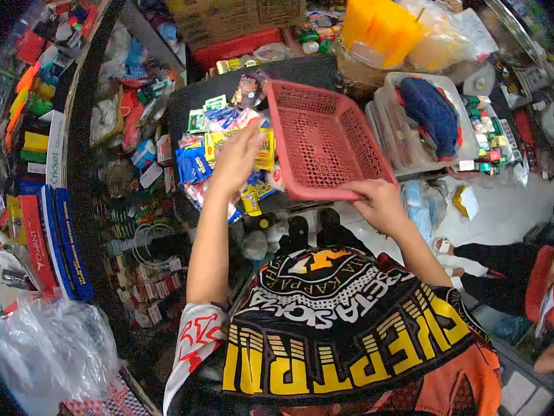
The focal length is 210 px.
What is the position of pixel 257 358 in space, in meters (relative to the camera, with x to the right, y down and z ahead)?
(-0.019, 0.133, 0.155)

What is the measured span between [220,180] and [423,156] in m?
0.330

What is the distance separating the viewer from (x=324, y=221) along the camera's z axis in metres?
1.193

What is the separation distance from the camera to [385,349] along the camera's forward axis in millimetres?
141

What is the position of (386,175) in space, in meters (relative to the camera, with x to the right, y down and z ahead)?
(0.204, -0.061, 0.357)

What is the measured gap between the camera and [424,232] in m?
0.918

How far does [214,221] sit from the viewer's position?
0.299 metres

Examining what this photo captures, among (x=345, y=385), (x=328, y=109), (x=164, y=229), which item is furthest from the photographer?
(x=164, y=229)

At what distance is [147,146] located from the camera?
55.9 cm

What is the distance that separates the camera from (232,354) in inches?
6.69

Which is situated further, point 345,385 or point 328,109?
point 328,109

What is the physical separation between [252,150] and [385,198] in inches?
8.24

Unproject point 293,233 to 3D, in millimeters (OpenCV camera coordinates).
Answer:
(91, 142, 1174)

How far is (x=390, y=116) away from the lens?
34.3 cm

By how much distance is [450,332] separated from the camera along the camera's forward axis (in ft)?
0.415

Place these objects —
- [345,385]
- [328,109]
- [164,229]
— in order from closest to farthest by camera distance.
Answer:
[345,385], [328,109], [164,229]

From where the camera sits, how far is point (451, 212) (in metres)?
1.149

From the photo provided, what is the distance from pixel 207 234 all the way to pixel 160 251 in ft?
1.576

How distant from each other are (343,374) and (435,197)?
1.136 m

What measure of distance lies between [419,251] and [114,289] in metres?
0.853

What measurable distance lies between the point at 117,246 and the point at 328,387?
0.772m
